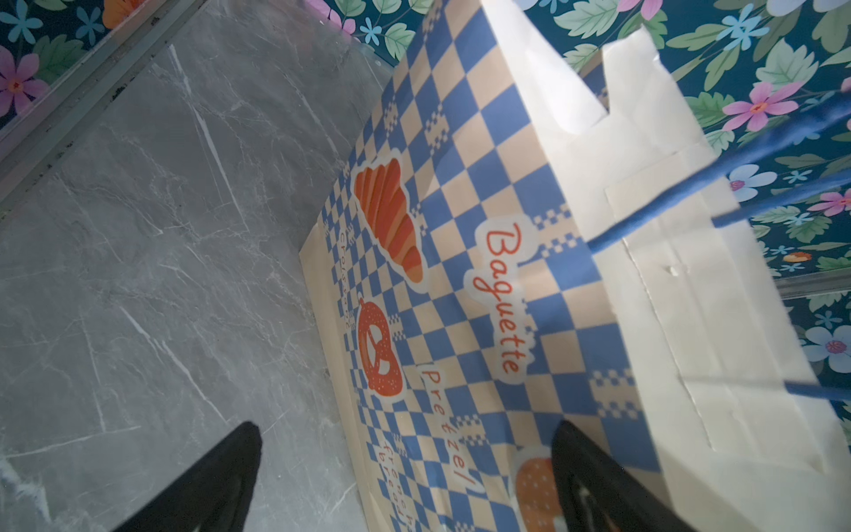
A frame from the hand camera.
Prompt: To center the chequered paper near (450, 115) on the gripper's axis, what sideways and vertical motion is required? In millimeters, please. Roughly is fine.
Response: right 16, then up 86

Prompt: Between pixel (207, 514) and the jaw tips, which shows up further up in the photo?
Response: the jaw tips

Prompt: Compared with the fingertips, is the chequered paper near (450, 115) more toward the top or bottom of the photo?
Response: top

